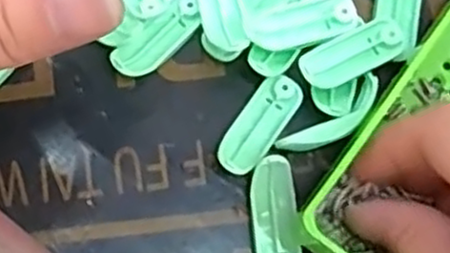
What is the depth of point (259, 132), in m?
0.251
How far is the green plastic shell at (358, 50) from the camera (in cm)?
25.0
